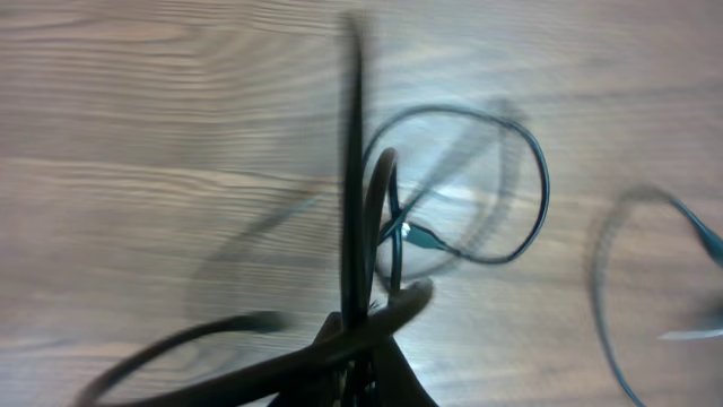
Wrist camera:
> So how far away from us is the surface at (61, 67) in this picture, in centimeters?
approximately 31.4 centimeters
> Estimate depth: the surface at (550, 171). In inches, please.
approximately 12.8 inches
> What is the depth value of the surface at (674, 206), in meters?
approximately 0.330 meters
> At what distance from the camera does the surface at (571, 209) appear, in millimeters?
approximately 329 millimeters
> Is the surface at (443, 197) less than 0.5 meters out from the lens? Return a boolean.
true
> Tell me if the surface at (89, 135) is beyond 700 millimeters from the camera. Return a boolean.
false
